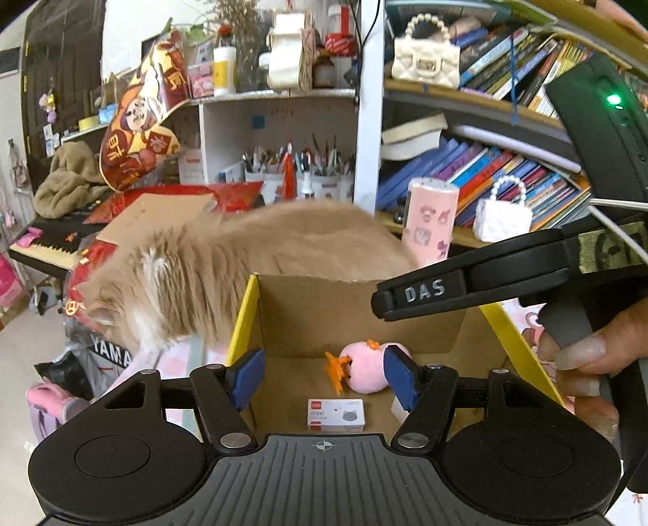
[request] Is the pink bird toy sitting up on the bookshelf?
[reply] No, it's inside the open box.
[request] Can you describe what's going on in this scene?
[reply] A black gripper with blue tips is positioned over an open yellow-edged box holding a pink bird toy and a small white box, while a hand holds another black device marked DAS at the right. A fluffy tan cat is lying behind the box. The cluttered room behind has shelves of books, containers of pens, a keyboard and small handbags.
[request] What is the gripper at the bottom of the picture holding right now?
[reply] Nothing; its jaws are open and empty.
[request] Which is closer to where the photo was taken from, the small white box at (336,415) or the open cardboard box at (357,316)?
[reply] the small white box
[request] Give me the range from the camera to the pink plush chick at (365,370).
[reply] 28.9 centimetres
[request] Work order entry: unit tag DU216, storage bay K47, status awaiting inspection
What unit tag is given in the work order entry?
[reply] DU216
